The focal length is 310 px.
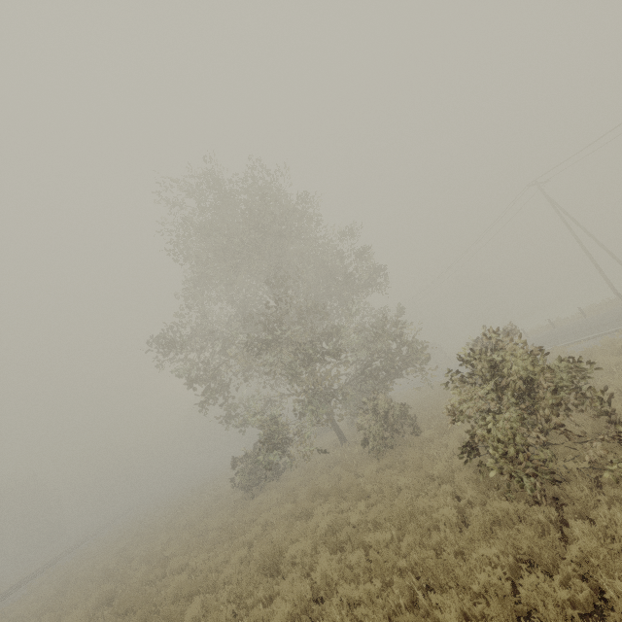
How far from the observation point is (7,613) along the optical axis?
18.6 metres

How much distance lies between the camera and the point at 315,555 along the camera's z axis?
763 centimetres

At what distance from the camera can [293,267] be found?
832 inches

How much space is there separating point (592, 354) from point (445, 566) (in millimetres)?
12657

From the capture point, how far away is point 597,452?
595 centimetres

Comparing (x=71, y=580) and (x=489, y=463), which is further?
(x=71, y=580)

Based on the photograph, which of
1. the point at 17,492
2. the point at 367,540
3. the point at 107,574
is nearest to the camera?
the point at 367,540

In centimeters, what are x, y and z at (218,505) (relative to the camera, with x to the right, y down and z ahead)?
(-564, 1185, 1891)

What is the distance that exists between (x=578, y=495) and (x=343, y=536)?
17.4 feet

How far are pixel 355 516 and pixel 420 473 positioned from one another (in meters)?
2.34

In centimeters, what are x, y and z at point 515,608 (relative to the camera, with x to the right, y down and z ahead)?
(285, 415, 433)

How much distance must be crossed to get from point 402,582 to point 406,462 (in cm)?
640

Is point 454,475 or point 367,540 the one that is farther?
point 454,475

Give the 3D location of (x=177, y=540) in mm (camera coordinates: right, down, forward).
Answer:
(-7070, 12160, 16453)

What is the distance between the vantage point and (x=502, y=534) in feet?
17.5

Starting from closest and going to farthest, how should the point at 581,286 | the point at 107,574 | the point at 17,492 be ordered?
1. the point at 107,574
2. the point at 17,492
3. the point at 581,286

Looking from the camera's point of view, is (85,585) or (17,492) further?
(17,492)

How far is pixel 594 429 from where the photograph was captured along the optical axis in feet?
23.8

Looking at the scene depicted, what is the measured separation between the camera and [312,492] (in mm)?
12375
